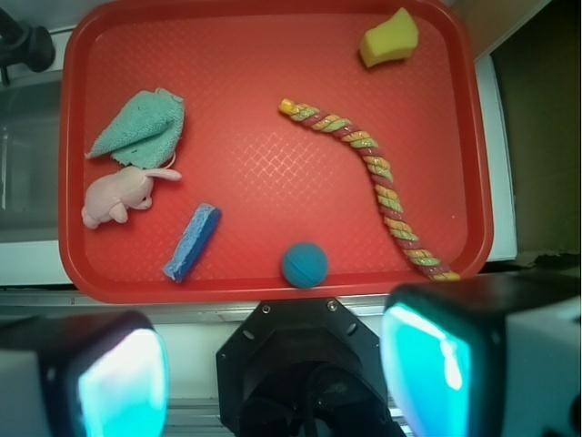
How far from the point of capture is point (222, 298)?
0.893 feet

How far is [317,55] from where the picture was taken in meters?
0.30

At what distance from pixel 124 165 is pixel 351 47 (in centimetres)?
26.0

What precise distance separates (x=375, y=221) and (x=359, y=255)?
0.119ft

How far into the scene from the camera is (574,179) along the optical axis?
231mm

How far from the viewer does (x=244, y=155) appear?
29.3 centimetres

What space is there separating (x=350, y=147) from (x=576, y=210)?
0.677 ft

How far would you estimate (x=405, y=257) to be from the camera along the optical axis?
0.956 feet

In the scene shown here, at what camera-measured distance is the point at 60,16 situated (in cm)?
29.8

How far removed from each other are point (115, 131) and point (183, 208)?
0.10m

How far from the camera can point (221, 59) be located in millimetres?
298

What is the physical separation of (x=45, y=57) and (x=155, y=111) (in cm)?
16.2

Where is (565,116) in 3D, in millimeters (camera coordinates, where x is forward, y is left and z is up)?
(233, -253, 93)

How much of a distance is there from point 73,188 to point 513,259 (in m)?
0.45

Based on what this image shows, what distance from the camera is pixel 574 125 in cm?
22.4

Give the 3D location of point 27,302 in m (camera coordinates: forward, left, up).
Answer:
(0.290, 0.258, -0.083)

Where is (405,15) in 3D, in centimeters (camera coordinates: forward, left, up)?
(27.8, -12.6, 20.3)

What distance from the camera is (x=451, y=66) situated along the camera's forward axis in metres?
0.30
